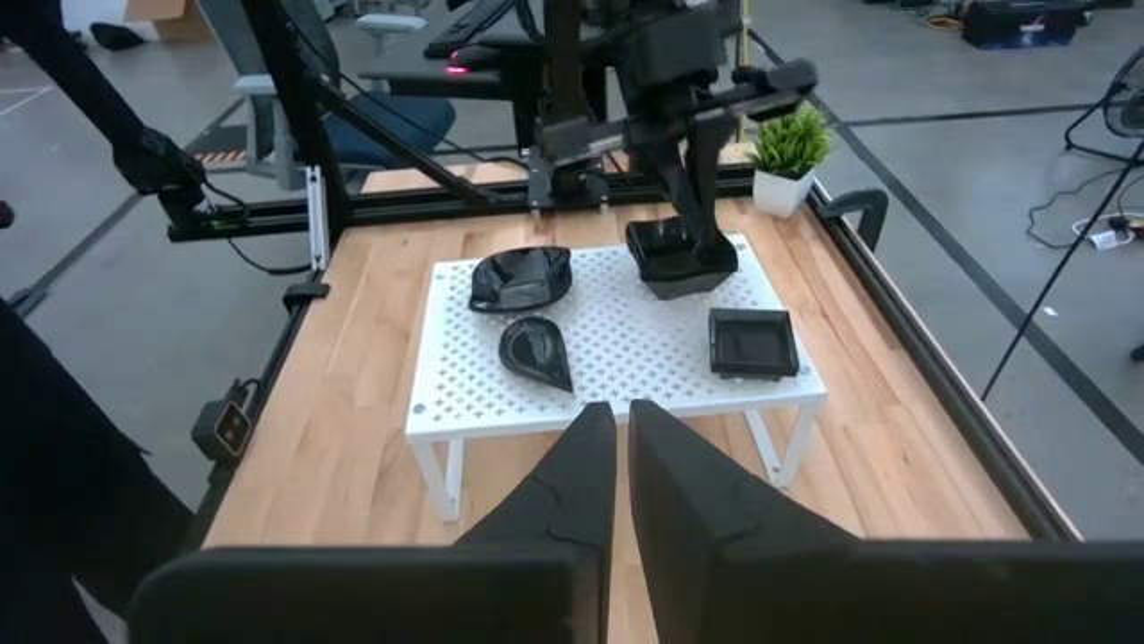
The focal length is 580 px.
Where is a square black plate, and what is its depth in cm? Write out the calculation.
Position in the image: (753, 333)
Endpoints: (710, 343), (794, 343)
Size in pixels = 794 - 710 = 84 px
True size ~ 6.3 cm
Depth = focal length * true size / size in pixels = 580 * 6.3 / 84 = 43.5 cm
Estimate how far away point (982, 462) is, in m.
0.531
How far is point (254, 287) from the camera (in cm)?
217.0
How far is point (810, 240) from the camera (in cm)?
80.8
